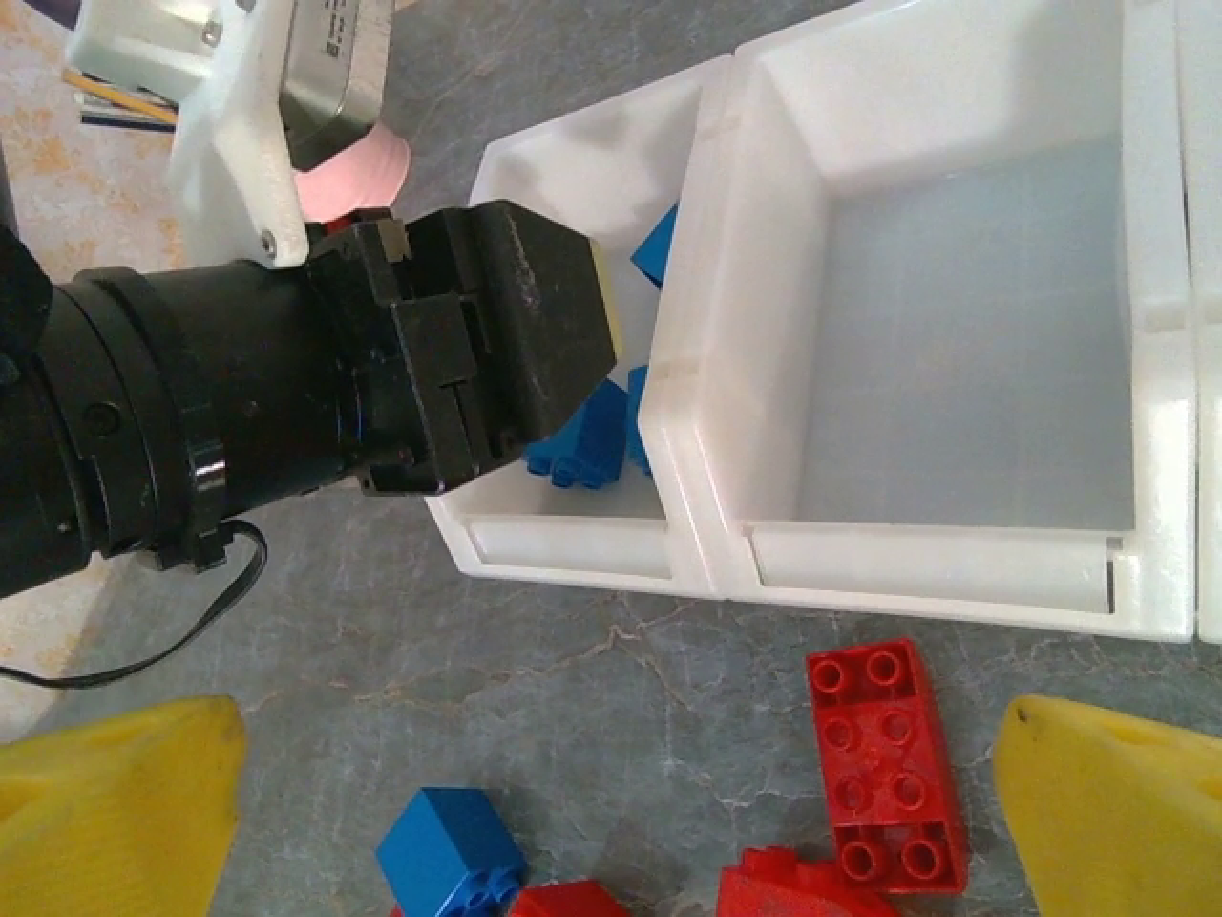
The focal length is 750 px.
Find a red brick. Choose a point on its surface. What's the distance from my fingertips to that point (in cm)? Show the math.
Where the fingertips would meet: at (621, 733), depth ~ 9.3 cm
Red brick: at (883, 755), depth ~ 20.4 cm
Forward = object depth - fingertip depth = 20.4 - 9.3 = 11.1 cm
Right of the fingertips ~ 7.2 cm
Down from the fingertips ~ 4.8 cm
Straight-line distance = sqrt(forward**2 + right**2 + down**2) = sqrt(11.1**2 + 7.2**2 + 4.8**2) = 14.1 cm
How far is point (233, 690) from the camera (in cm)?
41.7
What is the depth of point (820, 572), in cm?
21.4
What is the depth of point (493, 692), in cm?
31.4
